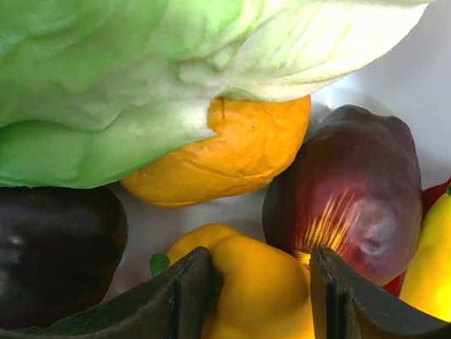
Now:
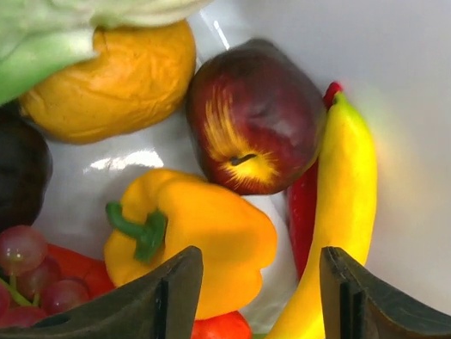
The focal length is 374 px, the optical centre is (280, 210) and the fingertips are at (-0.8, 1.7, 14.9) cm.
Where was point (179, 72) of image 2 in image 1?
[292, 147]
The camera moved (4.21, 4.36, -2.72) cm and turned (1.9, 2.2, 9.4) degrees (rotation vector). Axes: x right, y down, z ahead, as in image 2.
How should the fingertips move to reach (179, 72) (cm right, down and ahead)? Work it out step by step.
In image 1: (292, 147)
Lens distortion: small
Corrected for the turn = (292, 147) rotated by (-1.9, -2.2, -9.4) degrees = (268, 160)
Shift in x = 268 - 179 = 89 px
Pixels from centre = 268 - 280 = -12 px
Depth = (focal length * move right - pixels from centre * move ahead) / shift = (374 * 4.21 - (-12) * (-2.72)) / 89 = (1574.54 - 32.64) / 89 = 1541.9 / 89 = 17.3 cm
Right of the camera = (x - centre x) * depth / focal length = (179 - 280) * 17.3 / 374 = -4.7 cm
Down from the camera = (y - centre y) * depth / focal length = (72 - 210) * 17.3 / 374 = -6.4 cm
Offset = (right, down, depth) - fingertips = (-4.7, -6.4, 17.3) - (-0.8, 1.7, 14.9) = (-3.9, -8.1, 2.4) cm
If I closed now, would that point be between the fingertips? no
